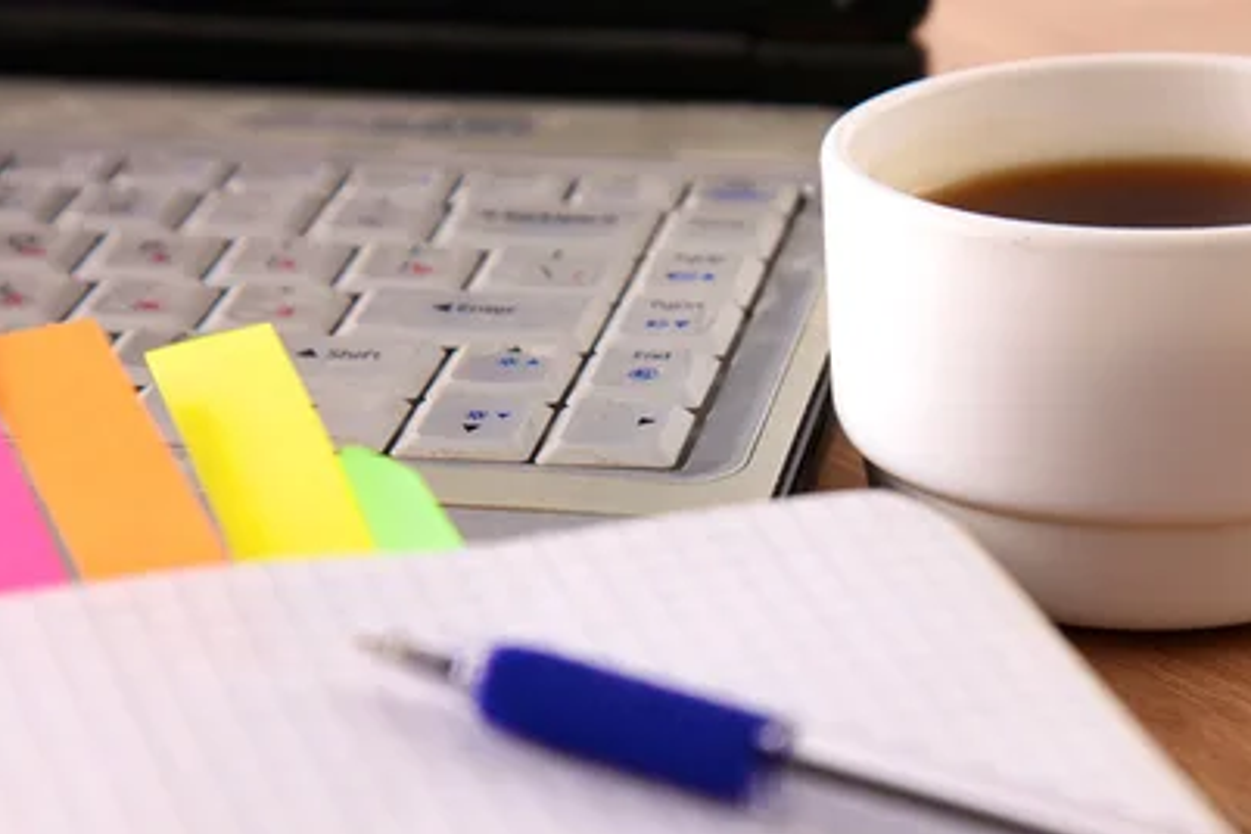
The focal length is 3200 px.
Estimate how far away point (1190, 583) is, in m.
0.386
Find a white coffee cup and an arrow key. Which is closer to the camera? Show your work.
White coffee cup: pixel (1190, 328), depth ≈ 36.7 cm
Arrow key: pixel (474, 427), depth ≈ 42.1 cm
Comparison: 36.7 < 42.1
Closer to the camera: white coffee cup
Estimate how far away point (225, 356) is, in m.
0.382
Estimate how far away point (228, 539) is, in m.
0.361
